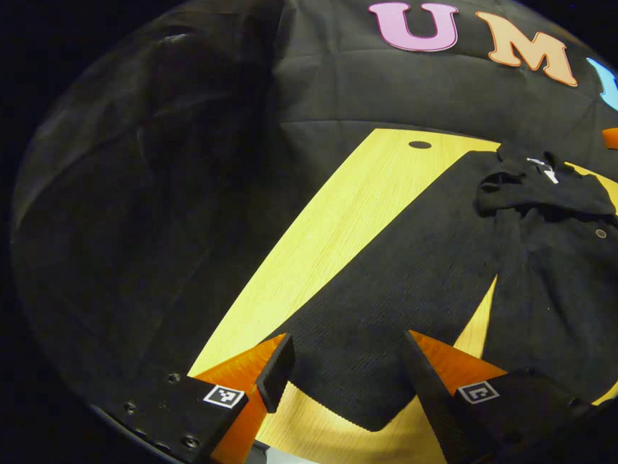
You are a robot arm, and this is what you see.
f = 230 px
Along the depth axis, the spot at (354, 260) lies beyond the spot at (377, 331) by 0.06 m.
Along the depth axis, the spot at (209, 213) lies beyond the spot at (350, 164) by 0.13 m.
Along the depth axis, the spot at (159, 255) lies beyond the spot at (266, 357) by 0.26 m.
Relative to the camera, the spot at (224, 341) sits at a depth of 0.16 m.
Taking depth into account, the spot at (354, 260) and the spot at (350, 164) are 0.23 m apart.
